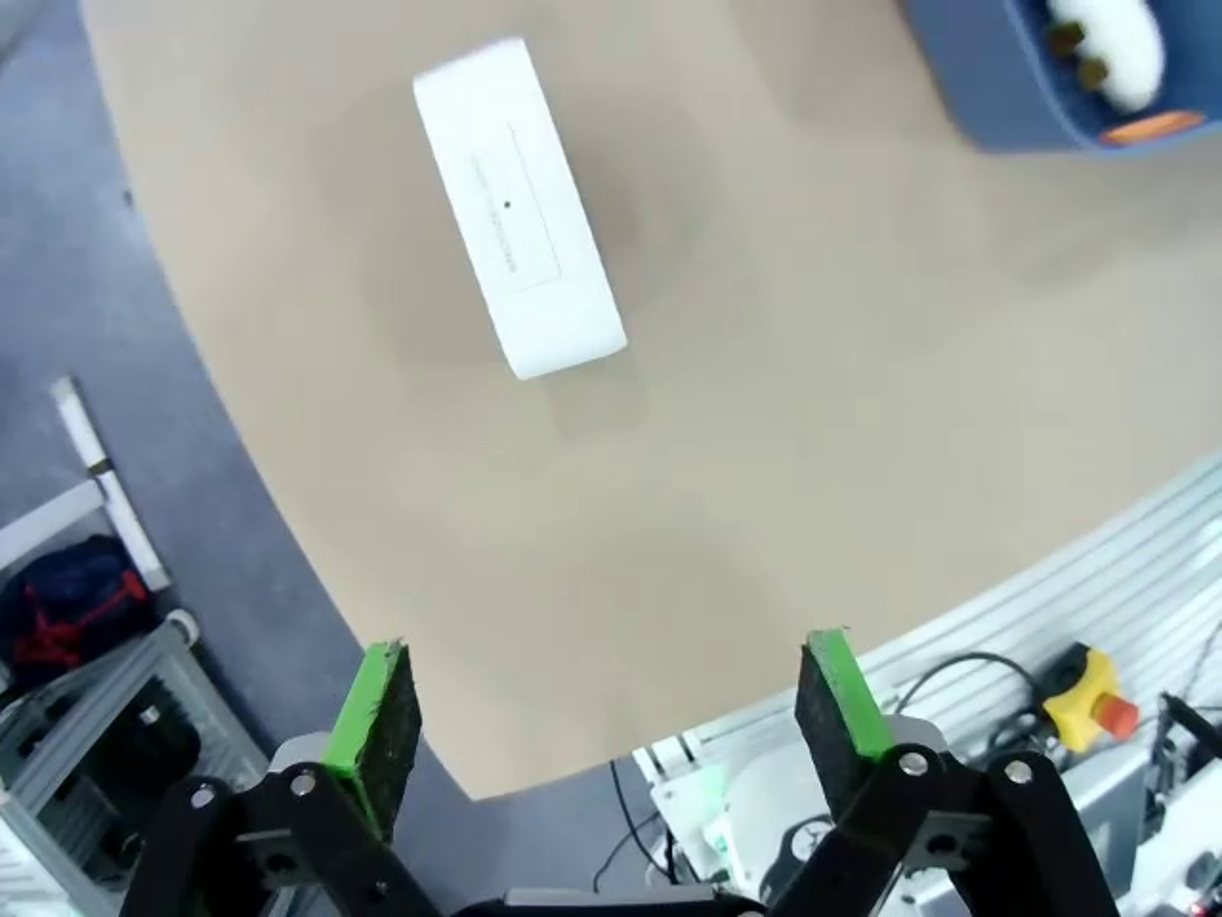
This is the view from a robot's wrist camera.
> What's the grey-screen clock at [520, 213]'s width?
Something like 47 millimeters.
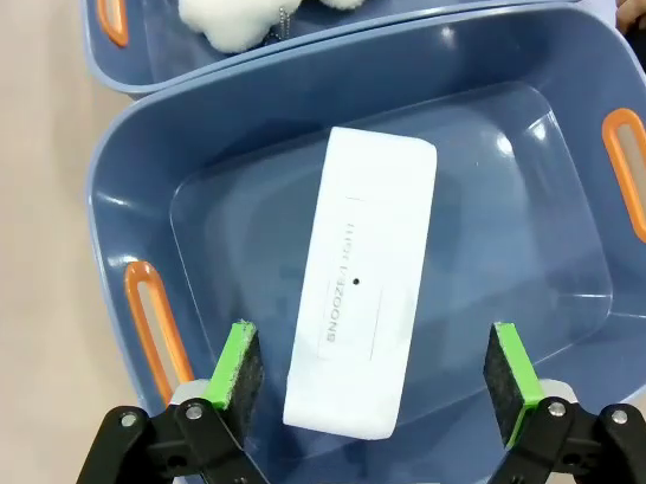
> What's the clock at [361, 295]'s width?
Something like 46 millimeters.
